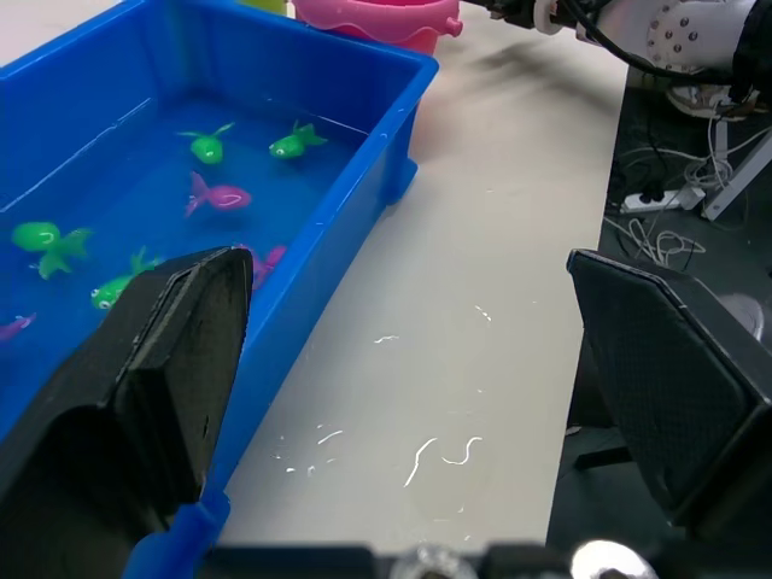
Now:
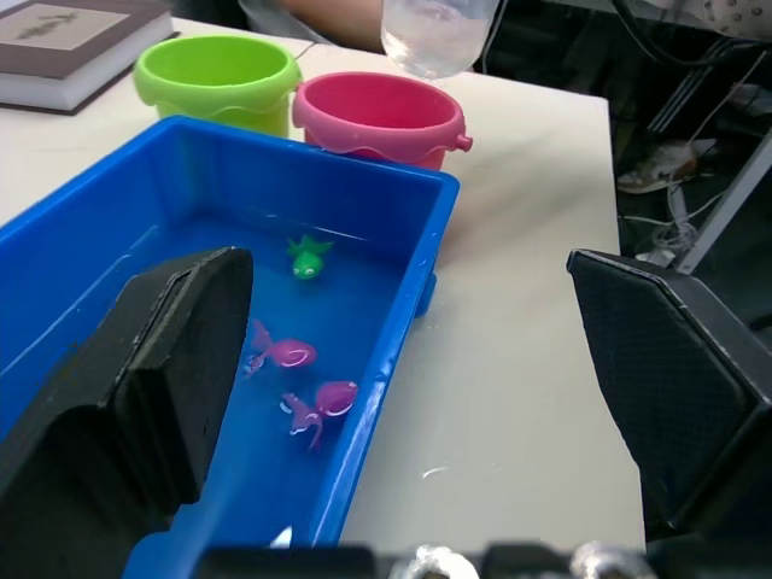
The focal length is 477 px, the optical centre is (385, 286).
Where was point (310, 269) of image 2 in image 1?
[291, 148]
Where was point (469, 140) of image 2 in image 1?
[459, 24]
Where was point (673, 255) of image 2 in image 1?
[704, 193]
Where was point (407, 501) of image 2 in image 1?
[353, 356]
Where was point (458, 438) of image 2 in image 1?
[411, 310]
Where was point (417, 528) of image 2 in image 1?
[359, 379]
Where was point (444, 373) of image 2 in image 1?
[408, 253]
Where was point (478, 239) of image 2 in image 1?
[467, 136]
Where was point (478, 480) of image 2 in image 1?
[423, 347]
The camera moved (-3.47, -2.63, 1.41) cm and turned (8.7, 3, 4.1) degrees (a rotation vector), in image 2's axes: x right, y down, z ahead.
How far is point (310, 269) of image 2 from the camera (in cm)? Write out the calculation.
Match in image 1: (291, 148)
Lens distortion: small
Corrected for the turn = (291, 148) rotated by (-8.7, -3, -4.1) degrees = (261, 230)
Parallax in x = 261 − 310 = -49 px
Pixels from centre = 261 − 385 = -124 px
Depth = (focal length × move right − pixels from centre × move ahead) / parallax = (477 × (-3.47) − (-124) × 1.41) / (-49) = (-1655.19 − (-174.84)) / (-49) = -1480.35 / (-49) = 30.2 cm
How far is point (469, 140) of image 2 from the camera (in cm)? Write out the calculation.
Match in image 1: (459, 24)
Lens distortion: small
Corrected for the turn = (459, 24) rotated by (-8.7, -3, -4.1) degrees = (414, 109)
Parallax in x = 414 − 469 = -55 px
Pixels from centre = 414 − 385 = 29 px
Depth = (focal length × move right − pixels from centre × move ahead) / parallax = (477 × (-3.47) − 29 × 1.41) / (-55) = (-1655.19 − 40.89) / (-55) = -1696.08 / (-55) = 30.8 cm
